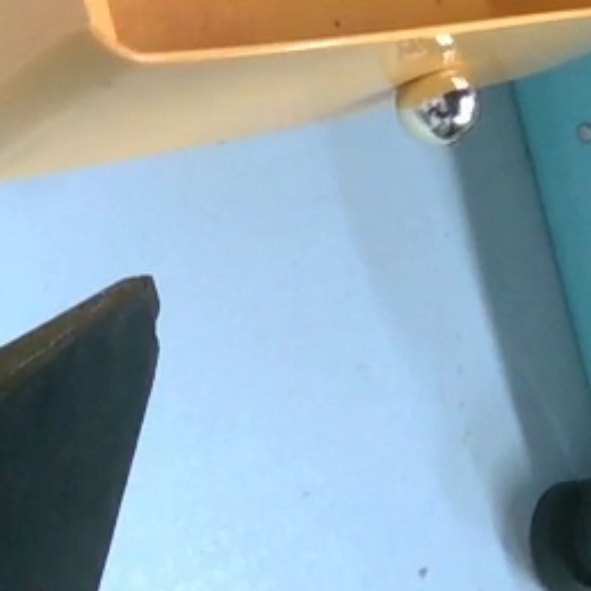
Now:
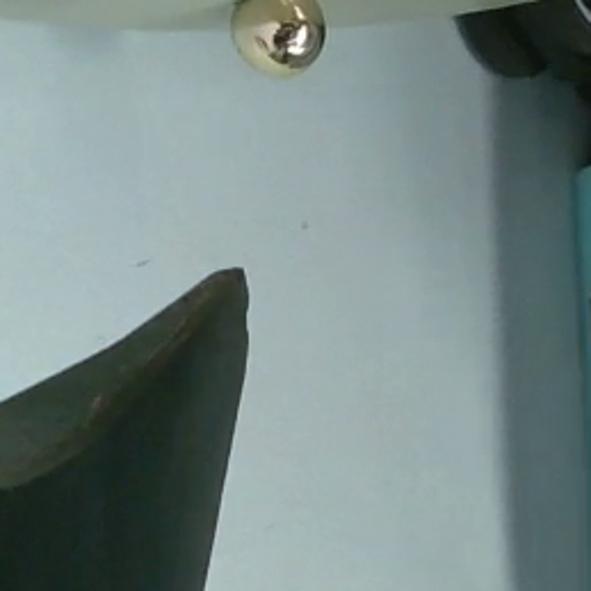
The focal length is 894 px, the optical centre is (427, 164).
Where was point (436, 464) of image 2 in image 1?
[417, 241]
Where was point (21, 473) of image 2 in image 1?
on the gripper
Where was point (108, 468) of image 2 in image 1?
on the gripper
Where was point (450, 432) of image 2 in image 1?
[424, 217]
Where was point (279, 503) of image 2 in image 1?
[292, 263]
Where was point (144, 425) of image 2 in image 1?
on the gripper
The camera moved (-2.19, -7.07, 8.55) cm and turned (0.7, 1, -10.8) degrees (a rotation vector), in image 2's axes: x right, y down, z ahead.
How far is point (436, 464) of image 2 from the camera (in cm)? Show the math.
Same point in image 1: (417, 241)
Lens distortion: small
Corrected for the turn = (417, 241) rotated by (-0.7, -1, 10.8) degrees = (386, 247)
Disparity in y = 247 - 464 = -217 px
Pixels from centre = 247 - 164 = 83 px
Depth = (focal length * move down - pixels from centre * move ahead) / disparity = (894 * (-7.07) - 83 * 8.55) / (-217) = (-6320.58 - 709.65) / (-217) = -7030.23 / (-217) = 32.4 cm
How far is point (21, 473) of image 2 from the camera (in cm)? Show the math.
Same point in image 1: it moves with the camera, so can't triangulate
Depth ≈ 6.9 cm
